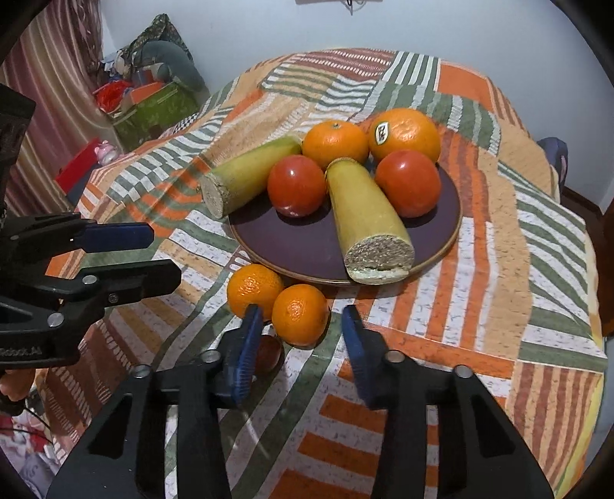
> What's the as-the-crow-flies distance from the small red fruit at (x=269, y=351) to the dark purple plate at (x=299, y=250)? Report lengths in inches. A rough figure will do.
3 inches
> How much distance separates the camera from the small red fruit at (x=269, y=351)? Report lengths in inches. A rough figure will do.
5 inches
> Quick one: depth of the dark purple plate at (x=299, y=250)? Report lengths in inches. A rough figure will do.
6 inches
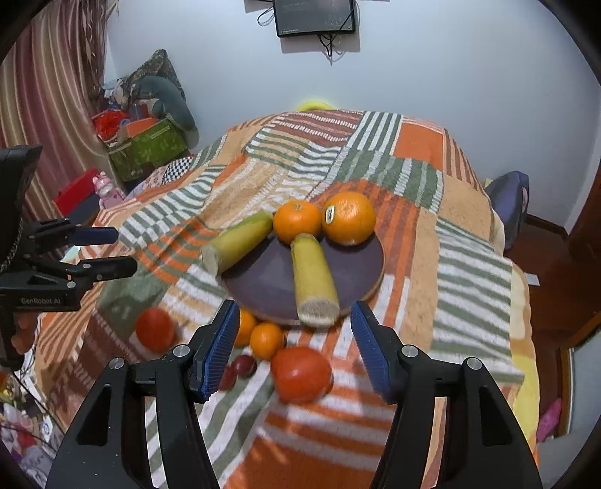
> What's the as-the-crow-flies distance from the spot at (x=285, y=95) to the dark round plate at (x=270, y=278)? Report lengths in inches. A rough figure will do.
49 inches
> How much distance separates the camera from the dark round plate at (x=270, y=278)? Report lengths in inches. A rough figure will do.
10 inches
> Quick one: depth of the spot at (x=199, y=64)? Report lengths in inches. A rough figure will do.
40 inches
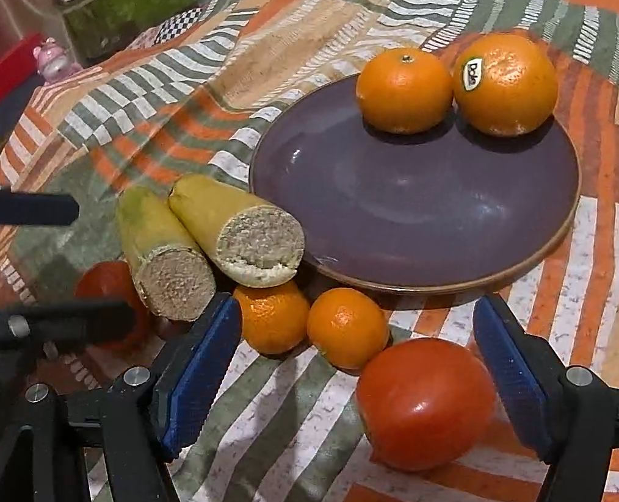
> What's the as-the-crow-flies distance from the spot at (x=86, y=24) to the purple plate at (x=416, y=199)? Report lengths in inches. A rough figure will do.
63 inches
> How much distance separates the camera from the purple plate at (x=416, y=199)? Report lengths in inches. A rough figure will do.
8 inches
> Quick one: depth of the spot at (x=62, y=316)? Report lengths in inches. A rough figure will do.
4 inches
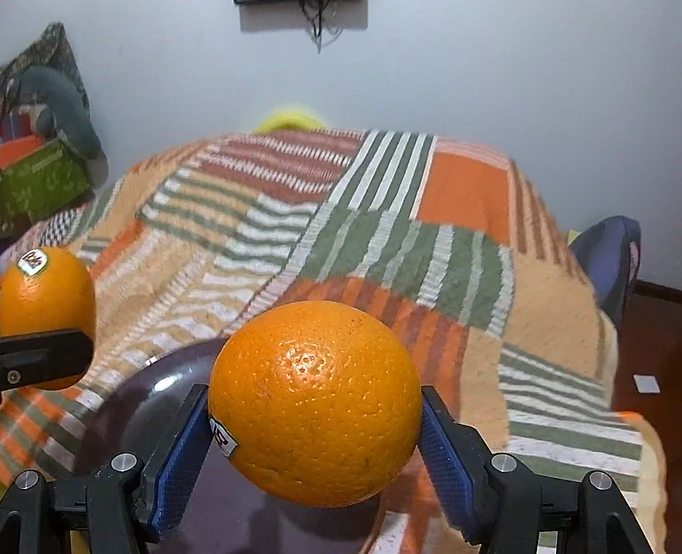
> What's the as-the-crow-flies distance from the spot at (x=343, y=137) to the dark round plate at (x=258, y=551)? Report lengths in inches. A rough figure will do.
20 inches
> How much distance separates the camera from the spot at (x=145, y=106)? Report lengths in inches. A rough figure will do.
44 inches
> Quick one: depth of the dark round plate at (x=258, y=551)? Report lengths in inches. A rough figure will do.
5 inches
